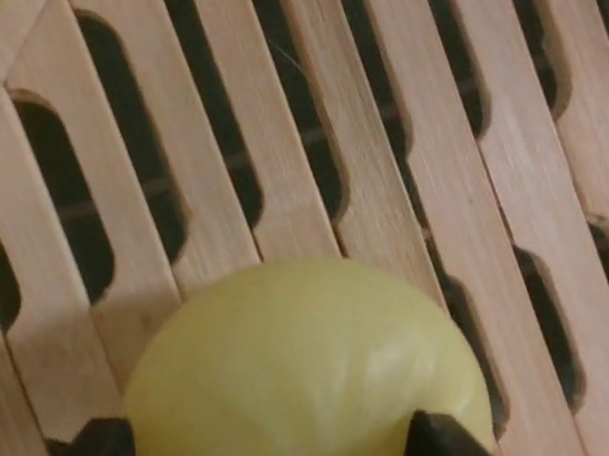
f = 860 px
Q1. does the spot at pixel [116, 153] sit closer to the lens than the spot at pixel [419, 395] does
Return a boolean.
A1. false

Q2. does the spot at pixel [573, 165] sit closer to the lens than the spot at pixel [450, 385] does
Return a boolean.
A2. false

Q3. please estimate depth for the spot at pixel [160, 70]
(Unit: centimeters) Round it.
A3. 14

